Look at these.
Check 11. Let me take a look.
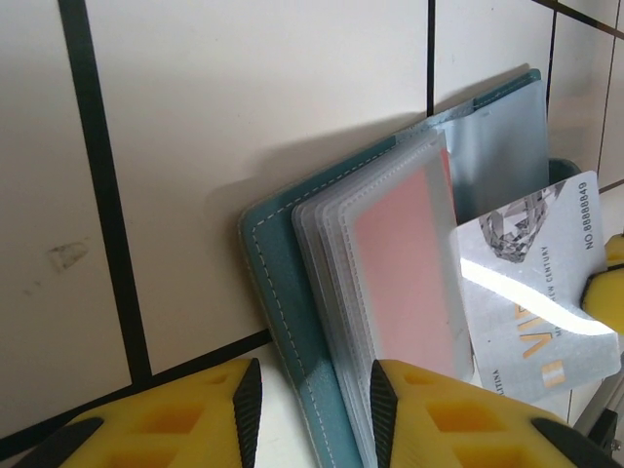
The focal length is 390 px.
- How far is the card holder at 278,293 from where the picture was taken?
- 0.086 metres
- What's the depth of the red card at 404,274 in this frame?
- 0.102 metres
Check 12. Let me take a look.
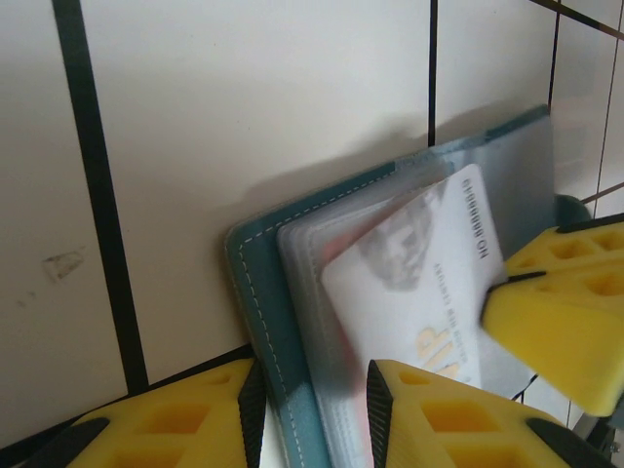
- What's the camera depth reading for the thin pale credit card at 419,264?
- 0.099 metres
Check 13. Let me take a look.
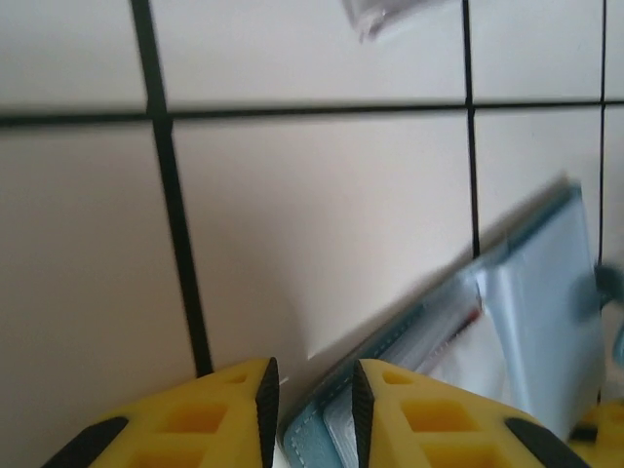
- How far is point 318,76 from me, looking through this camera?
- 0.096 metres
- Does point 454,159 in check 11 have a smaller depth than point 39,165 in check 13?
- no
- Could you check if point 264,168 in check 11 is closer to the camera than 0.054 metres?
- no
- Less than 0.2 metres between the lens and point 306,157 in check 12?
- yes
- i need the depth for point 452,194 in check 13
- 0.127 metres
